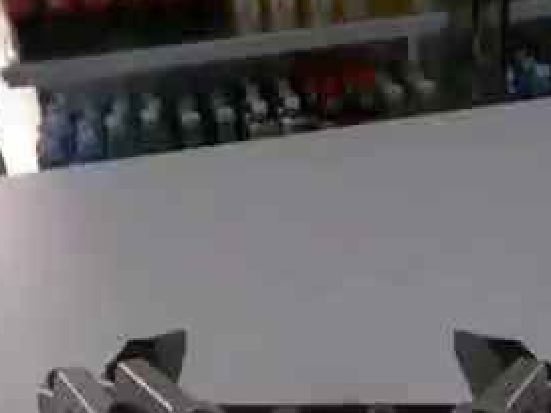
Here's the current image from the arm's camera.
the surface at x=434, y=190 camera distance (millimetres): 488
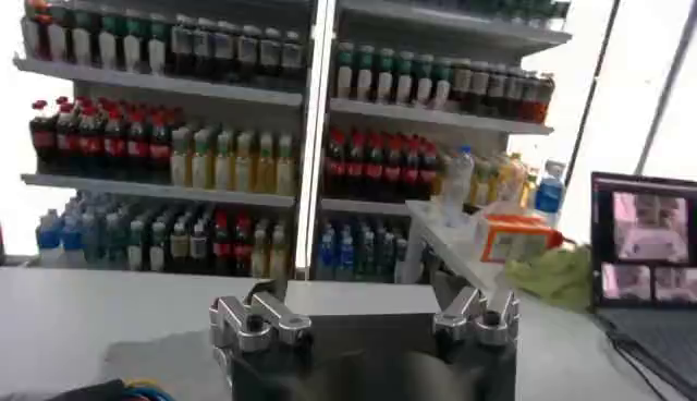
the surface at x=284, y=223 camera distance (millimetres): 1427
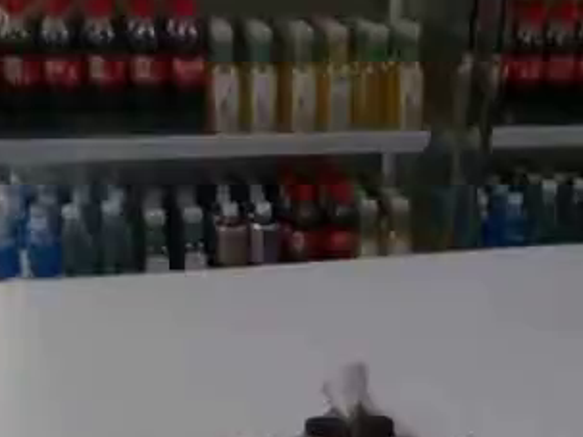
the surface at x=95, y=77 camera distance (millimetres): 1145
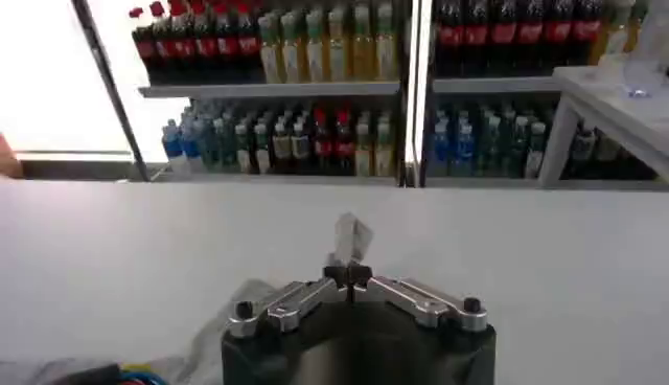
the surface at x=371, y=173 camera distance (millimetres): 1218
